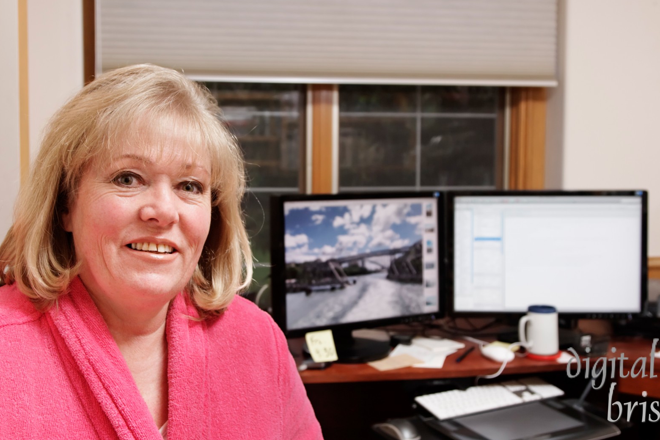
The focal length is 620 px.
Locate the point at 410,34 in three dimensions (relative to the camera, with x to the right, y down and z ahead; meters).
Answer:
(0.31, -0.71, 2.38)

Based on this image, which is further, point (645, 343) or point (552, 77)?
point (552, 77)

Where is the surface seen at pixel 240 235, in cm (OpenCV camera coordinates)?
(-18, 3, 120)

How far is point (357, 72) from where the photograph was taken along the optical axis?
236cm

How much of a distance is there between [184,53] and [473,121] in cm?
123

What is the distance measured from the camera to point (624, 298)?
205 centimetres

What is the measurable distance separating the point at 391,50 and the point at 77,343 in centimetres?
179

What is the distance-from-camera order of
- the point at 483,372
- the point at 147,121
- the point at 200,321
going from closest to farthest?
1. the point at 147,121
2. the point at 200,321
3. the point at 483,372

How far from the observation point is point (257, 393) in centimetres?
113

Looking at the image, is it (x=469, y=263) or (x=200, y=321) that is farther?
(x=469, y=263)

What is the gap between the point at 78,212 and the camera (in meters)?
0.98

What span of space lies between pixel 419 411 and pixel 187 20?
155 centimetres

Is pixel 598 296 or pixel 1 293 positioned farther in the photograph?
pixel 598 296

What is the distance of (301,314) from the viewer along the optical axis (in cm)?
176

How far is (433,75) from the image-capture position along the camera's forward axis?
243 centimetres

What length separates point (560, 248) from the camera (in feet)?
6.63

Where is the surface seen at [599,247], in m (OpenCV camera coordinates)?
(0.87, 0.09, 2.03)

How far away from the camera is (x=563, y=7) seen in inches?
96.9

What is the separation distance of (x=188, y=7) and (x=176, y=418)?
5.45 ft

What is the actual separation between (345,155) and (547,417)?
1.30 m

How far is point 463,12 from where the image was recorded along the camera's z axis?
2.42 meters

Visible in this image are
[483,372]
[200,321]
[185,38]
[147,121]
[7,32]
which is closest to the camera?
[147,121]

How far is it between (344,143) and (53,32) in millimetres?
1160
